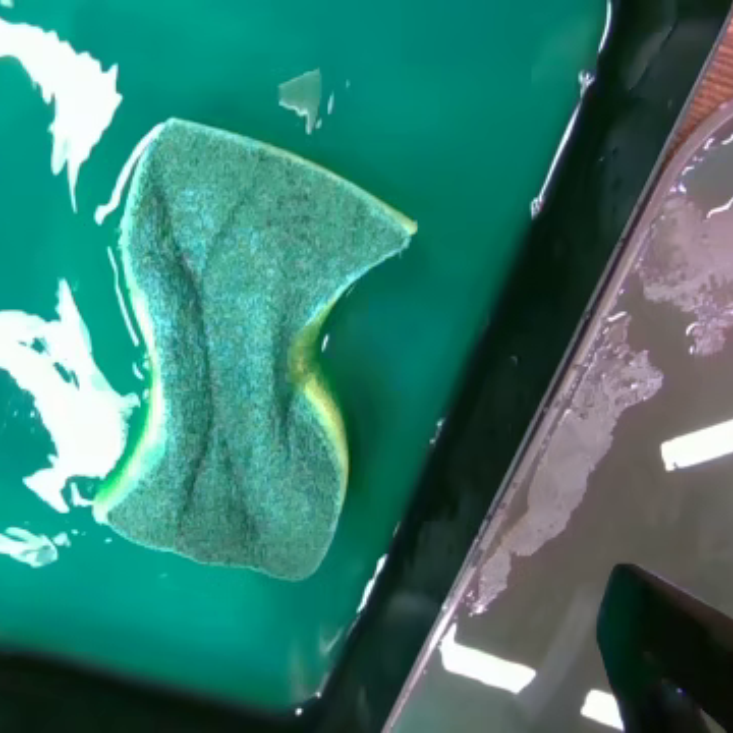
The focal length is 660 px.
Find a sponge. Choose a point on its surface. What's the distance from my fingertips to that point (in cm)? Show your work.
Where the fingertips would meet: at (267, 602), depth ~ 9.5 cm
Sponge: at (255, 233), depth ~ 15.6 cm
Forward = object depth - fingertip depth = 15.6 - 9.5 = 6.1 cm
Right of the fingertips ~ -0.3 cm
Down from the fingertips ~ -6.6 cm
Straight-line distance = sqrt(forward**2 + right**2 + down**2) = sqrt(6.1**2 + (-0.3)**2 + (-6.6)**2) = 9.0 cm
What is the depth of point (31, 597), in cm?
22.1
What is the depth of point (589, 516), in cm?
21.5
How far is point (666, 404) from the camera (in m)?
0.203
